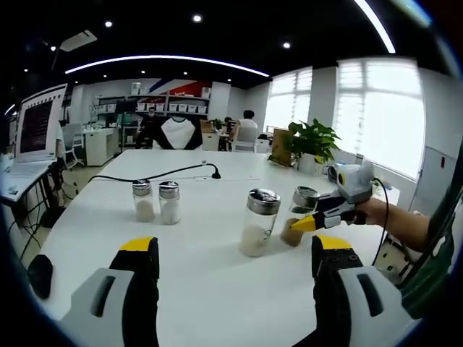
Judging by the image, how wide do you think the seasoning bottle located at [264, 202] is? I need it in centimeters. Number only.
4.7
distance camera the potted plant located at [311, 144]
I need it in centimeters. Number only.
87.1
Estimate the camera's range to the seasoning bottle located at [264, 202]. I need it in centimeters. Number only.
21.6
